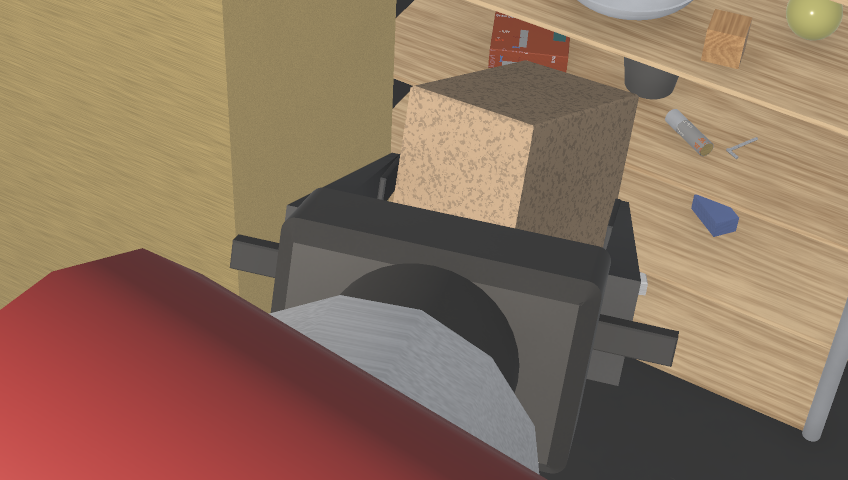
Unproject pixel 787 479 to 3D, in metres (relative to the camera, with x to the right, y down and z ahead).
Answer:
(0.402, 0.265, 1.648)

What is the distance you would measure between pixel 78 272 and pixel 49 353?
0.02m

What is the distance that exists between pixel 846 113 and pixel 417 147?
3.430 feet

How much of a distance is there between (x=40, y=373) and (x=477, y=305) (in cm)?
14.1

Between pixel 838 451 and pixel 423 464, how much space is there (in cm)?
153.7

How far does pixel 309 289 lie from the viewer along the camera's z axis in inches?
14.87

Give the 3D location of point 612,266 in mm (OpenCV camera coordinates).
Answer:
(52, 7, 414)

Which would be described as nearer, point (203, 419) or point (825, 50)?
point (203, 419)

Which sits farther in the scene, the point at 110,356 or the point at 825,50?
the point at 825,50

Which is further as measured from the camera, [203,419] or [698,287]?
[698,287]

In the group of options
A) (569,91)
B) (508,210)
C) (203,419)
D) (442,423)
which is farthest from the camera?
(569,91)

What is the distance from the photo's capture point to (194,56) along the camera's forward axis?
4.183ft

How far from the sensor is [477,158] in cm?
48.4

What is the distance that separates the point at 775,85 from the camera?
4.858 ft

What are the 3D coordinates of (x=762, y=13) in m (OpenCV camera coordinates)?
(0.357, -0.239, 1.573)

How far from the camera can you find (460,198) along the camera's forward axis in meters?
0.49

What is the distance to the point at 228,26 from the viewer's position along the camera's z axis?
1.24 meters

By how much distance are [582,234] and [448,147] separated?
67mm

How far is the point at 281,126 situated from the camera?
1.40m

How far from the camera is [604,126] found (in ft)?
1.68

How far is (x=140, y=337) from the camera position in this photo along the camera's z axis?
0.24m

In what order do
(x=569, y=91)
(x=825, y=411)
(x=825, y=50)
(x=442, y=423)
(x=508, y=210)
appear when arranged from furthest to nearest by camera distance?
(x=825, y=411), (x=825, y=50), (x=569, y=91), (x=508, y=210), (x=442, y=423)

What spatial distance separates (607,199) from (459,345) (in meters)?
0.24
